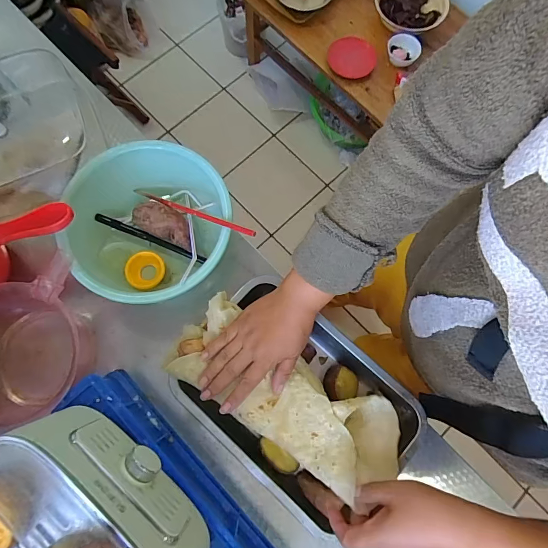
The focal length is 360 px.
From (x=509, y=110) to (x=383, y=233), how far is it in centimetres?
14.3

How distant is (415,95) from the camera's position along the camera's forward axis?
0.931 feet

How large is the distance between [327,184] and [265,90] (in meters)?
0.46

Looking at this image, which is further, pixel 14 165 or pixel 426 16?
pixel 426 16

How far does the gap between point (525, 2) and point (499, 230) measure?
14.6cm

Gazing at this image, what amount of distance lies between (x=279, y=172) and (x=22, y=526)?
1400 millimetres

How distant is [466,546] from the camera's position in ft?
1.01

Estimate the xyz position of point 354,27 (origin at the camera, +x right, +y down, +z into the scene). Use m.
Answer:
(0.254, -0.774, 1.125)

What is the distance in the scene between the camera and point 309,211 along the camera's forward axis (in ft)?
4.44

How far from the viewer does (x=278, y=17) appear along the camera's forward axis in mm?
1155

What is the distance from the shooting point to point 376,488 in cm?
37.8

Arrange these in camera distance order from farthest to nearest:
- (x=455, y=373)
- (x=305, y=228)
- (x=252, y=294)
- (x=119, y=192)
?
(x=305, y=228) > (x=119, y=192) > (x=252, y=294) > (x=455, y=373)

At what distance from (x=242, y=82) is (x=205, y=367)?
4.641 feet

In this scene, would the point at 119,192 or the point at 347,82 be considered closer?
the point at 119,192

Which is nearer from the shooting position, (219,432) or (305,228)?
(219,432)

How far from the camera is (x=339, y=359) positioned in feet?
1.71

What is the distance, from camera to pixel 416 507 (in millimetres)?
342

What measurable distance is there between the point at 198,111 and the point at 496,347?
1.47m

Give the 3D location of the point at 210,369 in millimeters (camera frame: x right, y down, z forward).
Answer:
(-80, 120, 451)

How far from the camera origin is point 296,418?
448mm

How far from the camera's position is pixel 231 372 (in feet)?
1.46

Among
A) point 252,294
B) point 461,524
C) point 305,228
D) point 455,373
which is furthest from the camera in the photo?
point 305,228

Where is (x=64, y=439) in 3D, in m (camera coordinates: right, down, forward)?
(-0.193, 0.153, 0.330)
